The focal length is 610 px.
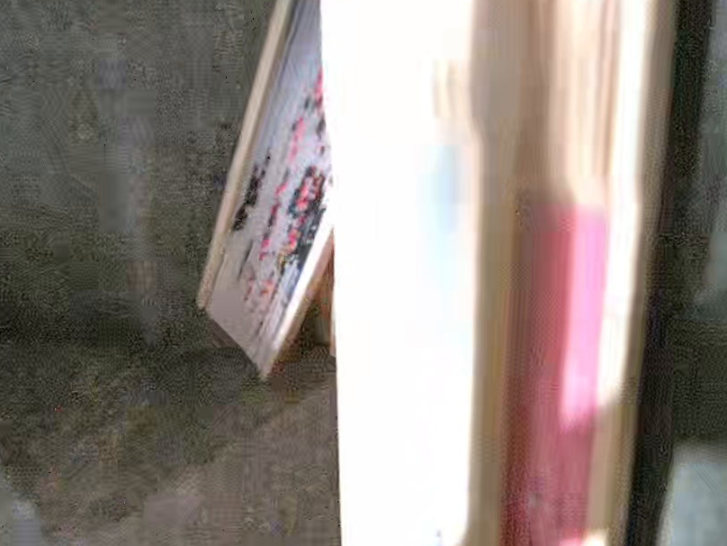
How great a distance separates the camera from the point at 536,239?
7.8 centimetres

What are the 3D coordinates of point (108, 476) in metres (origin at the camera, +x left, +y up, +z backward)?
(0.062, -0.046, -0.144)

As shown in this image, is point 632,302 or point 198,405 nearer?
point 632,302

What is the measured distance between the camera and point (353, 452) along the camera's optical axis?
9.0 centimetres

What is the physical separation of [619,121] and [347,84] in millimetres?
34

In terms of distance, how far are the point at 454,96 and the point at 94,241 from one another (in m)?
0.15

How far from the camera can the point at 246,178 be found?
171 millimetres

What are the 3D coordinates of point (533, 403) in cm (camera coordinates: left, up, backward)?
(-2.3, -1.7, -8.1)

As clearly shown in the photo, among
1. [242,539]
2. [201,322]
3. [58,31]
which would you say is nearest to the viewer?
[242,539]

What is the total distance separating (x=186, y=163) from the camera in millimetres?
180

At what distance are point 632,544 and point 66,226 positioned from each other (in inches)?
6.69

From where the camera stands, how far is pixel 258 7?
6.41 inches

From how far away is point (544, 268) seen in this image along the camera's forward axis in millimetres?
78

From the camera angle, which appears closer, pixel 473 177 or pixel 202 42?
pixel 473 177

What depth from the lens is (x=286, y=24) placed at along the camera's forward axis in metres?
0.15

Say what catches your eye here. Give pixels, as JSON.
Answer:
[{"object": "folding fan", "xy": [419, 299]}]

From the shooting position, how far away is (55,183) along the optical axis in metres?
0.18
